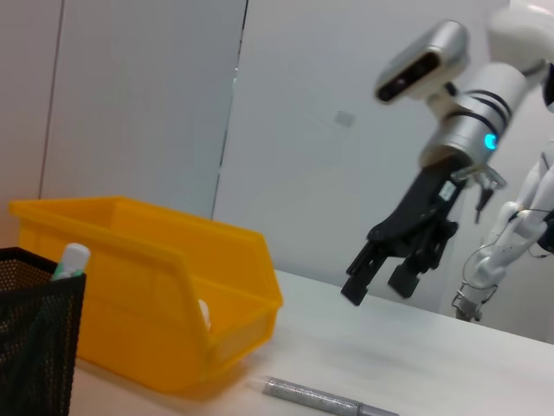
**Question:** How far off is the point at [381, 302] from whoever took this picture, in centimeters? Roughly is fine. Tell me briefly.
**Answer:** Roughly 79 centimetres from the viewpoint.

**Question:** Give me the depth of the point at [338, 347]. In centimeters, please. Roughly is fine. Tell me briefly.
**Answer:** It's 58 centimetres away.

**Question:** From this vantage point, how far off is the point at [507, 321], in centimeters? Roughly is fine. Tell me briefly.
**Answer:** The depth is 224 centimetres.

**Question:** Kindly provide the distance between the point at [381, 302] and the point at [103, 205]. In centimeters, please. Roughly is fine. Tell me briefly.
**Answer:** Just about 44 centimetres.

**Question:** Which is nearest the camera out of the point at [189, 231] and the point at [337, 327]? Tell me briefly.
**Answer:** That would be the point at [189, 231].

